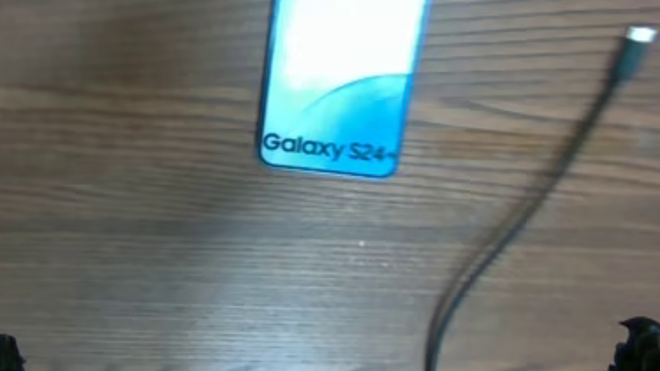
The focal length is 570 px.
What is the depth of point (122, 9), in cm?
28.2
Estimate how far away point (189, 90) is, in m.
0.295
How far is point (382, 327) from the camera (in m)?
0.342
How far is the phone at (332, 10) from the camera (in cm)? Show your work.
True span ≈ 7.6 cm
Endpoints: (274, 2), (424, 23)
Span in pixels = √((424 − 274)² + (23 − 2)²) = 151 px
Distance = focal length × true span / span in pixels = 570 × 7.6 / 151 = 28.7 cm
